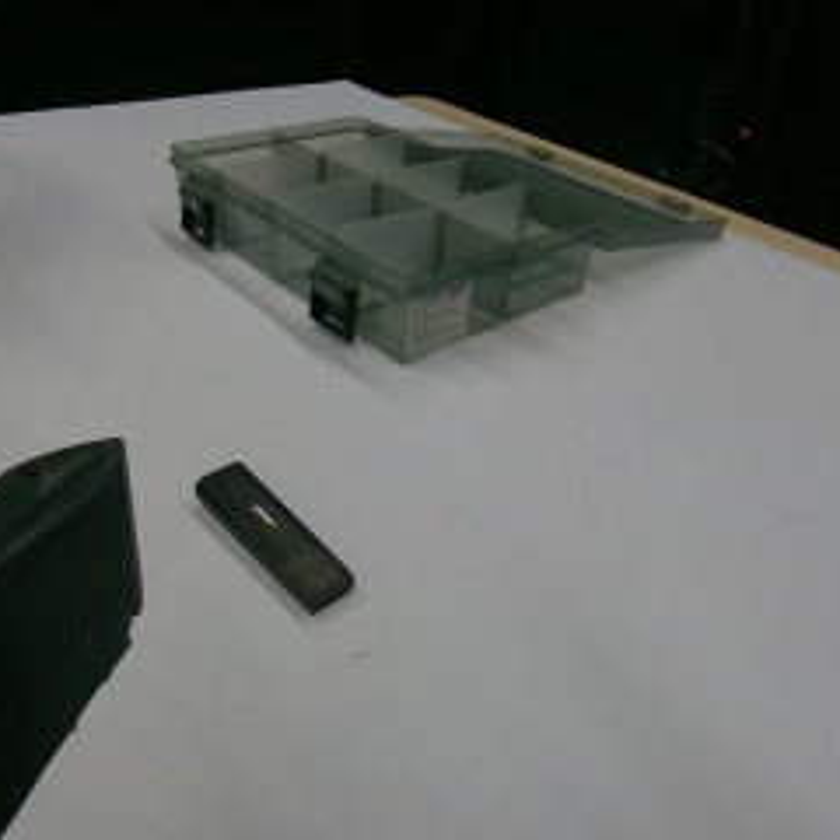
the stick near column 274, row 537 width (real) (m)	0.018
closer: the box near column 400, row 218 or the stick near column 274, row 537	stick
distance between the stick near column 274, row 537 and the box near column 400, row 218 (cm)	17.4
